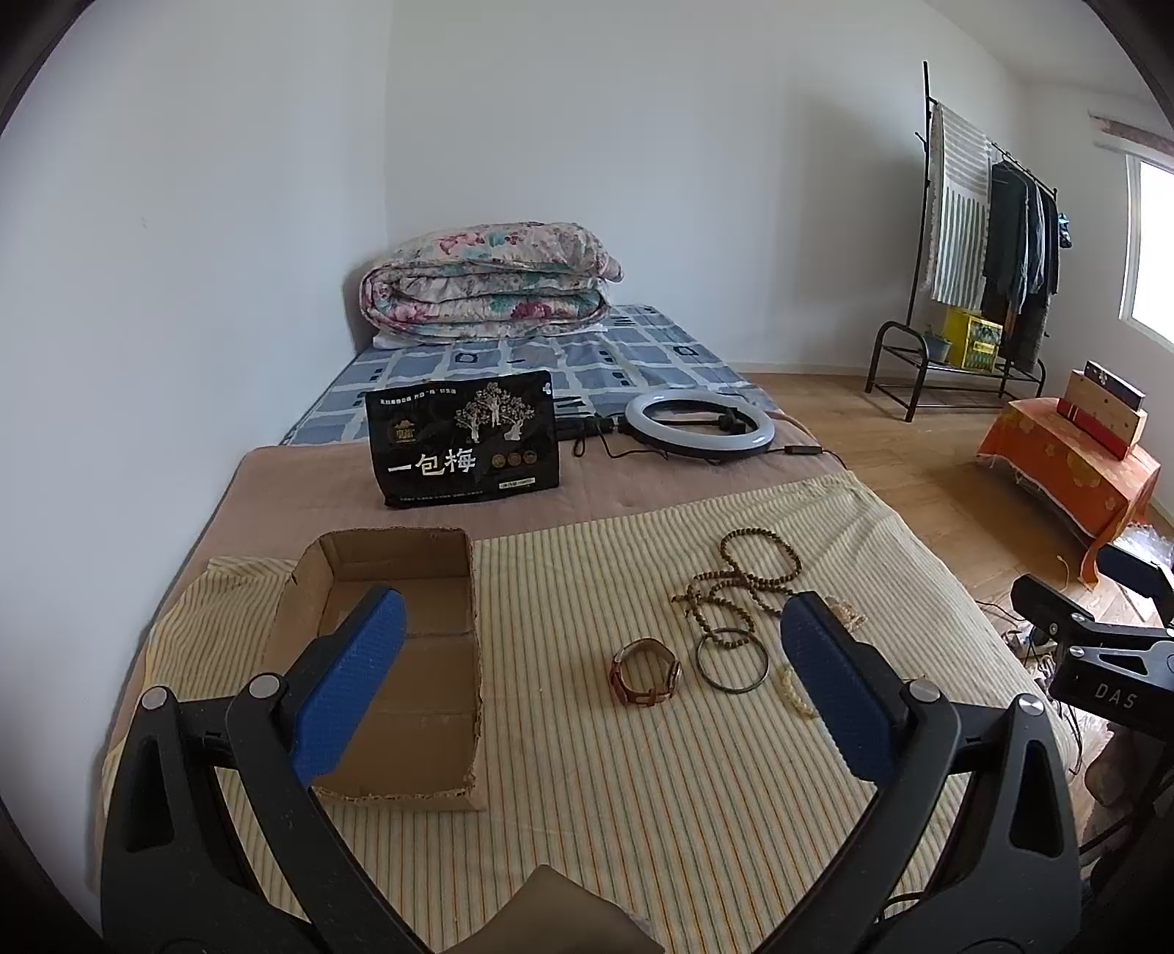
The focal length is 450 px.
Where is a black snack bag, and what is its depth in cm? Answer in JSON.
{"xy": [465, 447], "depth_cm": 54.7}
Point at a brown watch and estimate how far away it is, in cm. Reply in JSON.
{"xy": [646, 671], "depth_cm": 35.5}
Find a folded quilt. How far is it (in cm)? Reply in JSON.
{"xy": [489, 283], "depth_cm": 116.8}
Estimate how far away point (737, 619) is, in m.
0.40
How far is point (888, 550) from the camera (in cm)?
47.2
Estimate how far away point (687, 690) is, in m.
0.34
